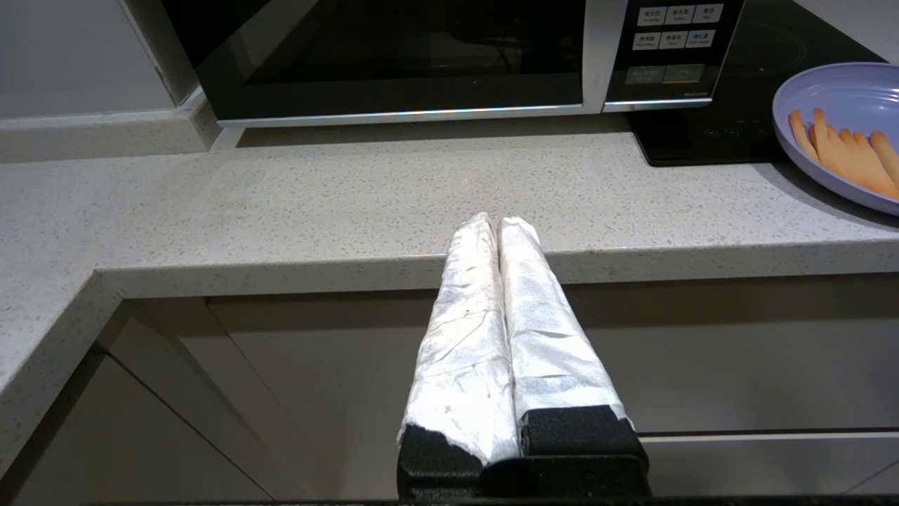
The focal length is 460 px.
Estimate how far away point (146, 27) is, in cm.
42.7
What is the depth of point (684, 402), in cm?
55.8
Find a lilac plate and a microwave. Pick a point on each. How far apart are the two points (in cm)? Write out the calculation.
Lilac plate: pixel (850, 88), depth ~ 43.4 cm
Microwave: pixel (304, 62), depth ~ 41.7 cm
Offset across the image ~ 51.7 cm
Depth offset = 43.4 - 41.7 = 1.7 cm
Straight-line distance = sqrt(offset across the image**2 + depth offset**2) = sqrt(51.7**2 + 1.7**2) = 51.7 cm
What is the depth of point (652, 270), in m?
0.363
